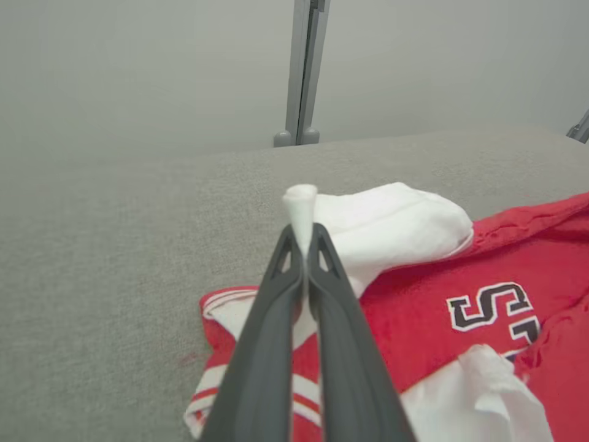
Quick one: the surface at (x=234, y=228) or the surface at (x=415, y=252), which is farther out from the camera? the surface at (x=234, y=228)
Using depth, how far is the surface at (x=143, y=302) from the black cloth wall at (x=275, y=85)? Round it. can't see any black cloth wall
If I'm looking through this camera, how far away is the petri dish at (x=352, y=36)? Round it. not in the image
Where in the image do you see the bare pale wall, and how far from the camera (in cm)? (x=75, y=67), 46 cm
Compute the depth of the surface at (x=123, y=282) in camera coordinates. Round it. roughly 20 cm
